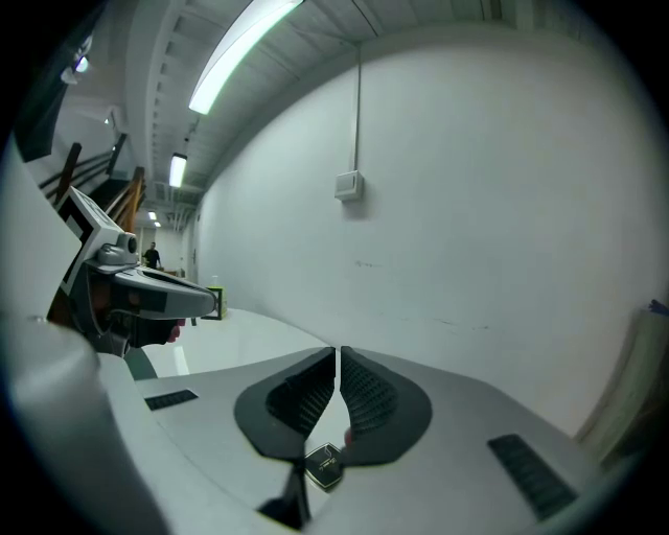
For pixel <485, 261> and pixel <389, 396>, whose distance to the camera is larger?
Pixel <485, 261>
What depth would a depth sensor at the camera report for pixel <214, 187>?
180.9 cm
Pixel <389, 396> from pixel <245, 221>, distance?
130.9 cm
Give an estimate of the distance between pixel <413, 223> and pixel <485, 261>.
21.8 cm
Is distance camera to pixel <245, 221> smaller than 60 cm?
No
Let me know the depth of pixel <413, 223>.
41.9 cm
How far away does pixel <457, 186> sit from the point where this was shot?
34.2 cm
